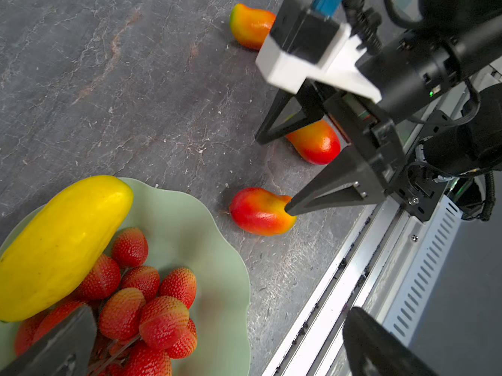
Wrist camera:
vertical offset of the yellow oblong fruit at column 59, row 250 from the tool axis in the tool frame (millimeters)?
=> down 33
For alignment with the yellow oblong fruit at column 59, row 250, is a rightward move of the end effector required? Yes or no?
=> No
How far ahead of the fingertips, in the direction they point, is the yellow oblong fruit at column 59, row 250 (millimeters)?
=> 77
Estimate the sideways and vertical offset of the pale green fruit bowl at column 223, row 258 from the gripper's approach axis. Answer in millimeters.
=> right 9; down 86
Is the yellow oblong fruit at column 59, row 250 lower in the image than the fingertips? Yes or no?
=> No
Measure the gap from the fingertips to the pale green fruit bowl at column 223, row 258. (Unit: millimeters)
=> 152
